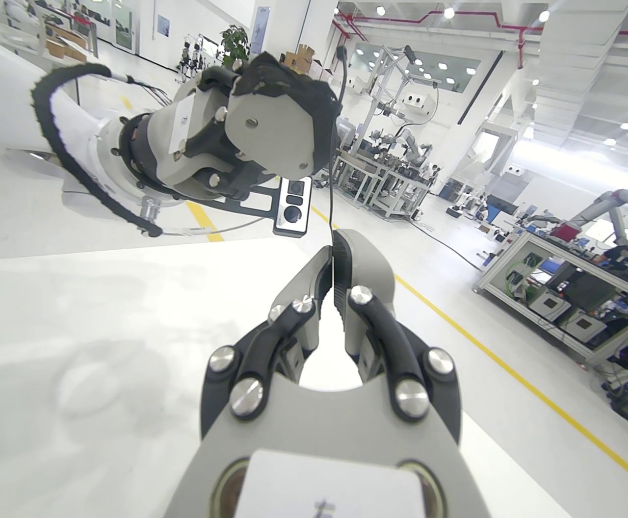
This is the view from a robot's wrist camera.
the spot at pixel (x=115, y=467) minus the spot at pixel (x=191, y=113) depth: 6.7 cm
further back: the spot at pixel (x=91, y=193) or the spot at pixel (x=484, y=247): The spot at pixel (x=484, y=247)
the spot at pixel (x=226, y=246) z distance from camera: 55.4 cm
nearest pick (the spot at pixel (x=526, y=353), the spot at pixel (x=311, y=275)): The spot at pixel (x=311, y=275)
